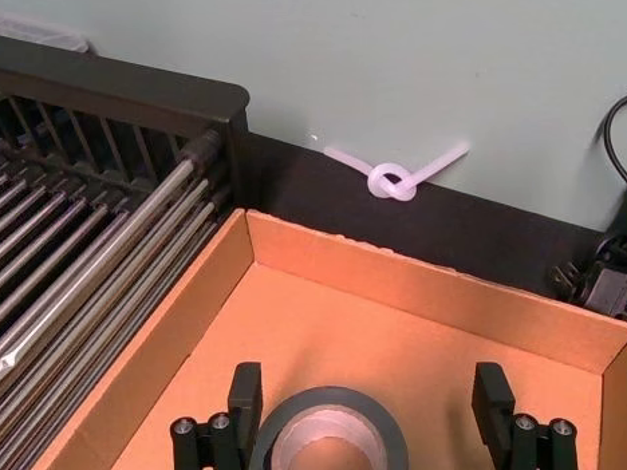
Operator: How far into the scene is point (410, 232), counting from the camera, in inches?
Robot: 12 inches.
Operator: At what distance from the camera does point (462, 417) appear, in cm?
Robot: The camera is 23 centimetres from point (462, 417).
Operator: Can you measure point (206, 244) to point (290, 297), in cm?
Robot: About 5 centimetres.
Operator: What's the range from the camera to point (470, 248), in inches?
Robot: It's about 12 inches away.
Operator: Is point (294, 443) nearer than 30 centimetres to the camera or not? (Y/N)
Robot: Y.
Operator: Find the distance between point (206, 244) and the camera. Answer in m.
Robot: Looks like 0.28 metres.
